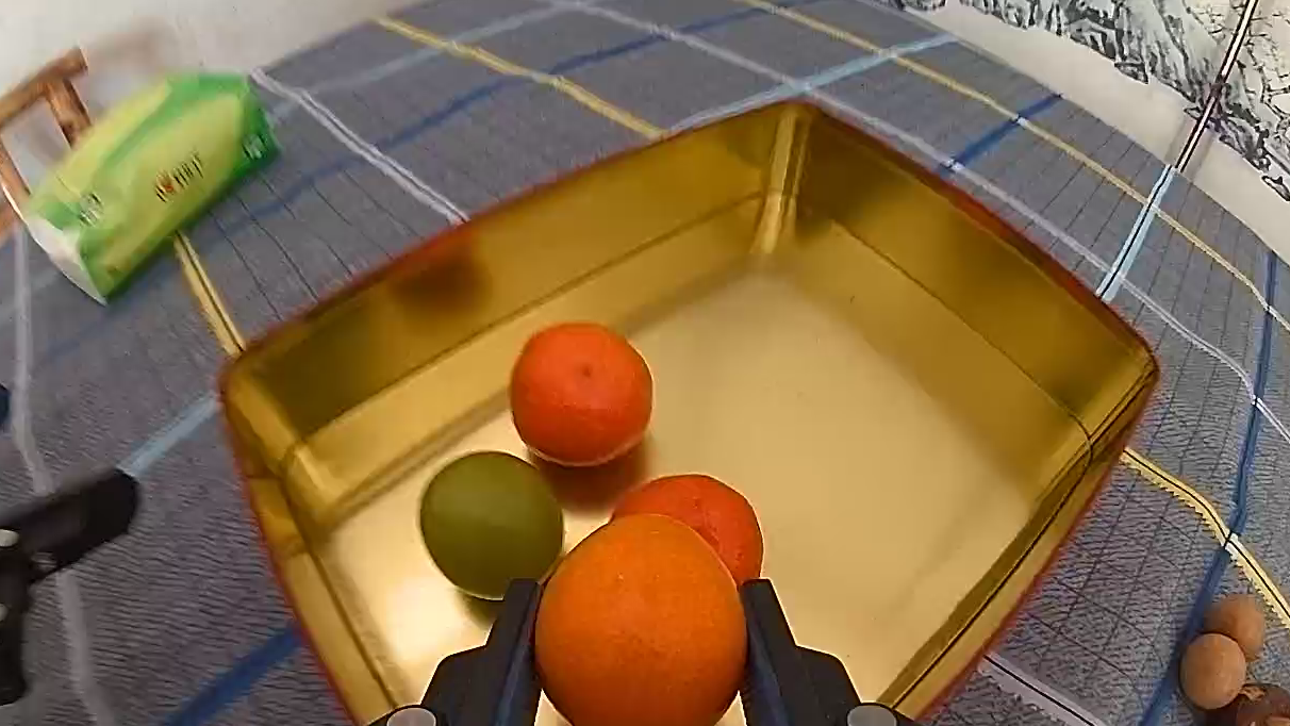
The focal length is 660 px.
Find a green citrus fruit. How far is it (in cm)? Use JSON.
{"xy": [491, 524], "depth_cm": 15.2}
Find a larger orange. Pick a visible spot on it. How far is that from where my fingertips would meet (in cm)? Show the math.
Where the fingertips would meet: at (642, 611), depth: about 12.9 cm
Larger orange: at (640, 630), depth: about 9.8 cm
Forward = object depth - fingertip depth = 9.8 - 12.9 = -3.1 cm
Right of the fingertips: about -0.1 cm
Down from the fingertips: about -0.6 cm
Total distance = sqrt(forward^2 + right^2 + down^2) = sqrt((-3.1)^2 + (-0.1)^2 + (-0.6)^2) = 3.2 cm
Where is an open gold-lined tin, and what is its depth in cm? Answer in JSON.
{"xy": [909, 263], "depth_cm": 23.8}
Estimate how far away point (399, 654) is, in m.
0.163
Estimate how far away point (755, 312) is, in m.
0.231
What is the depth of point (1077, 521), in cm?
13.0
